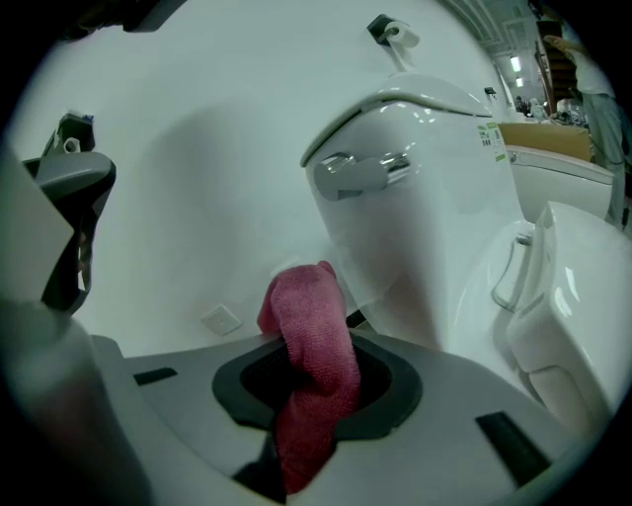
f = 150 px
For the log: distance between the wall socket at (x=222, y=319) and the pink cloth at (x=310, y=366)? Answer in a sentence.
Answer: It comes to 42.5 cm.
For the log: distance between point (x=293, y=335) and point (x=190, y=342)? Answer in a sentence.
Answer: It comes to 53.7 cm.
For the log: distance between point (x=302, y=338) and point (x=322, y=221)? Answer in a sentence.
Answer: It comes to 33.4 cm.
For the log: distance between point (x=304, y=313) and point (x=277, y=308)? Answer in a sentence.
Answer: It comes to 2.0 cm.
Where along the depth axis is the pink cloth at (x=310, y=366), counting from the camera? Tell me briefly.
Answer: Somewhere near 7.1 cm.
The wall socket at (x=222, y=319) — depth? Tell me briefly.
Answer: Roughly 37.1 cm.
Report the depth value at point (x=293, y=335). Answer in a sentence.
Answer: The camera is 8.0 cm from point (x=293, y=335).
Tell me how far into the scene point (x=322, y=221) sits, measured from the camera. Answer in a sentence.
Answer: Point (x=322, y=221) sits about 38.3 cm away.
